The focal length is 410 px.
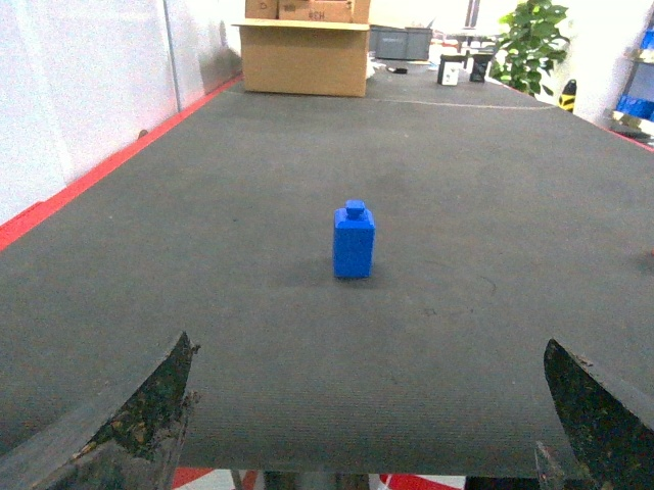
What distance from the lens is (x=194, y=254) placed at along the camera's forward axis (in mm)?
536

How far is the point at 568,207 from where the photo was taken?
2.370 ft

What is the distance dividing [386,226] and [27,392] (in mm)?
470

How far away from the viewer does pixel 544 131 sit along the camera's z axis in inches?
48.43

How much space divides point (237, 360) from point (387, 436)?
15.1cm

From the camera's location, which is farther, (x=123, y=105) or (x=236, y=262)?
(x=123, y=105)

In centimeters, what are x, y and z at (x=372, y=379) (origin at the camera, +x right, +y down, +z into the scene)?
(3.2, 11.1, 37.1)

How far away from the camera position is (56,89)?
2.320 feet

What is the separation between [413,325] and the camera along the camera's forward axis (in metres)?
0.432

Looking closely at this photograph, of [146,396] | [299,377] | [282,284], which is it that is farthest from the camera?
[282,284]

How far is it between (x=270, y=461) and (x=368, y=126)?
1025mm

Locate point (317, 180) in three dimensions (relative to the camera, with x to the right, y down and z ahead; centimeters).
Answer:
(-3.7, -14.8, 78.8)

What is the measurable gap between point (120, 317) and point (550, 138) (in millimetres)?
1179

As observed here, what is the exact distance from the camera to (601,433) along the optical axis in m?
0.079

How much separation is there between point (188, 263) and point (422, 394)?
0.327m

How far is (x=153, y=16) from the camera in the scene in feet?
3.527

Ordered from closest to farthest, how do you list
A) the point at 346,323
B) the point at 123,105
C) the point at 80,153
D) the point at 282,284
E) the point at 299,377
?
the point at 299,377 < the point at 346,323 < the point at 282,284 < the point at 80,153 < the point at 123,105

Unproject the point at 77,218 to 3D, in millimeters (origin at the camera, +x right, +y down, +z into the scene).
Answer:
(-392, -58, 615)

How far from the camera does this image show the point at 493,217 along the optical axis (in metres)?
0.670

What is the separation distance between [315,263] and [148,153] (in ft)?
1.900

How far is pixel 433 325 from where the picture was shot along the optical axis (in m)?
0.433

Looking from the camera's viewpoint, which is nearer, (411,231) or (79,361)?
(79,361)
